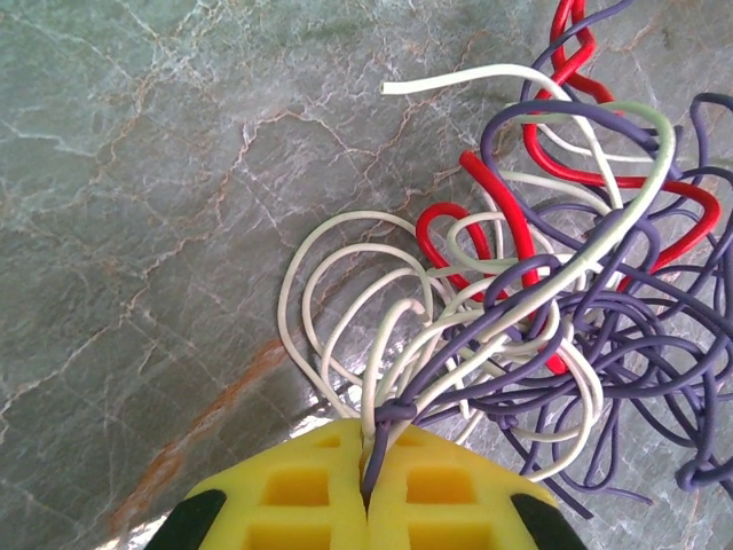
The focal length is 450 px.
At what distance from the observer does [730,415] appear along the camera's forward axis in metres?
0.206

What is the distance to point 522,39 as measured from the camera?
13.3 cm

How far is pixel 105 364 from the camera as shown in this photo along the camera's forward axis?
0.089 meters

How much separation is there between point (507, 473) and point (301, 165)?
76mm

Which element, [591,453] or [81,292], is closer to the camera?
[81,292]

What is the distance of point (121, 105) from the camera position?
0.088 metres

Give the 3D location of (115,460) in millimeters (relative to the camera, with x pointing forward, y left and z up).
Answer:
(91, 50, -38)

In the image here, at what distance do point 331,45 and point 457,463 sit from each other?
0.094 m

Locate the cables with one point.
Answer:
(538, 298)

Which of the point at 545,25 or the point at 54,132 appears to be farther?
the point at 545,25

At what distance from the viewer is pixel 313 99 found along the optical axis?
4.14 inches

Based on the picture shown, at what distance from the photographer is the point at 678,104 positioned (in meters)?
0.172

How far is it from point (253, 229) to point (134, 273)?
26 mm

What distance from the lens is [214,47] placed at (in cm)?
9.5

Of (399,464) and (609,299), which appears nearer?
(399,464)

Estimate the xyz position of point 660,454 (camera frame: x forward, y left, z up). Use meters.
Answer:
(0.182, -0.122, -0.073)

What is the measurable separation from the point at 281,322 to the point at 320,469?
41 millimetres

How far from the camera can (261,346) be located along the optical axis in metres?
0.104
